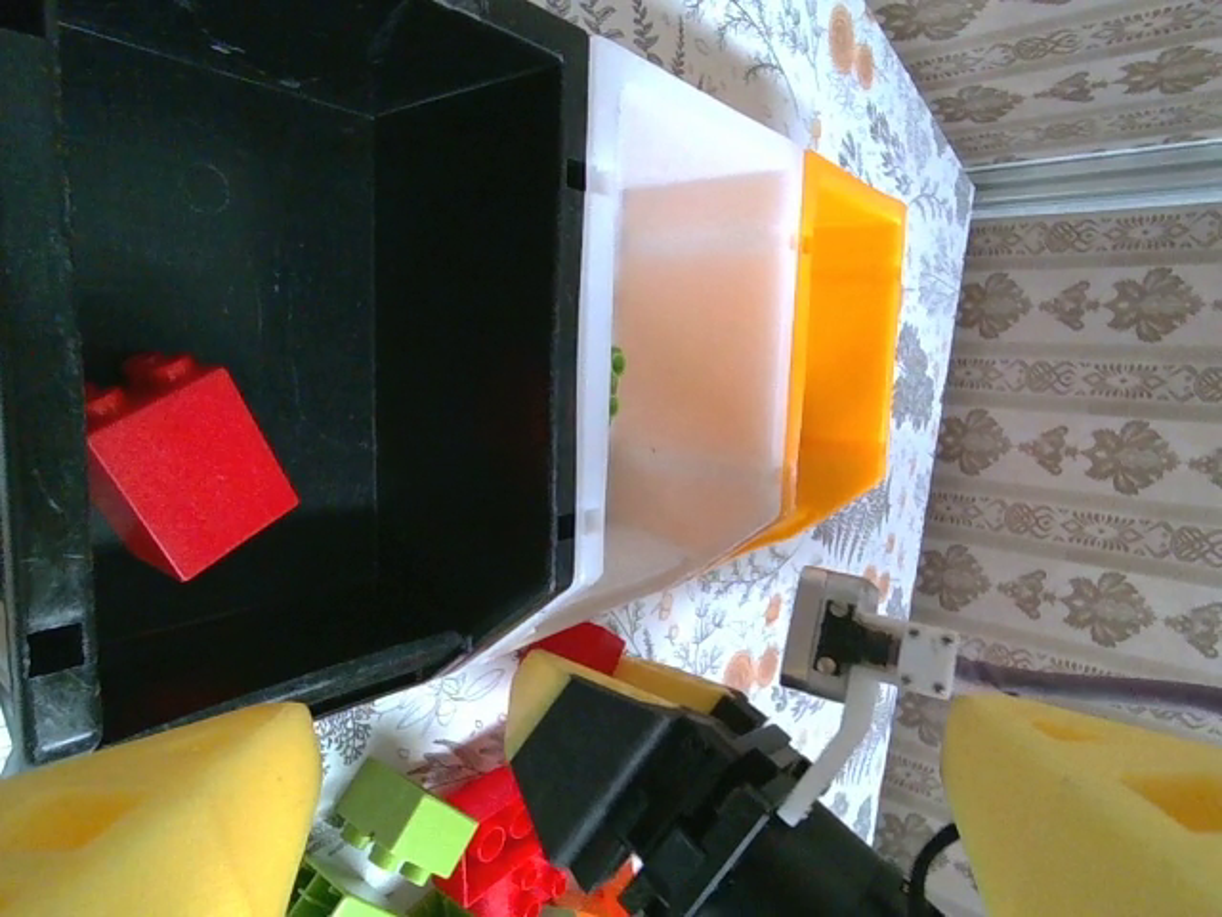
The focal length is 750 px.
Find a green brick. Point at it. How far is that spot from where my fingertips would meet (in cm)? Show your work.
Where the fingertips would meet: pixel (631, 731), depth ≈ 9.4 cm
Green brick: pixel (413, 831), depth ≈ 23.0 cm
Forward = object depth - fingertip depth = 23.0 - 9.4 = 13.6 cm
Right of the fingertips ≈ -6.5 cm
Down from the fingertips ≈ 8.2 cm
Distance = √(forward² + right² + down²) = √(13.6² + (-6.5)² + 8.2²) = 17.2 cm
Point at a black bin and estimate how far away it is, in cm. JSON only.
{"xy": [329, 191], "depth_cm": 21.4}
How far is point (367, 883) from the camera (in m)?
0.252
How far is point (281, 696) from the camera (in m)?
0.173
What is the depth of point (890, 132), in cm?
54.4
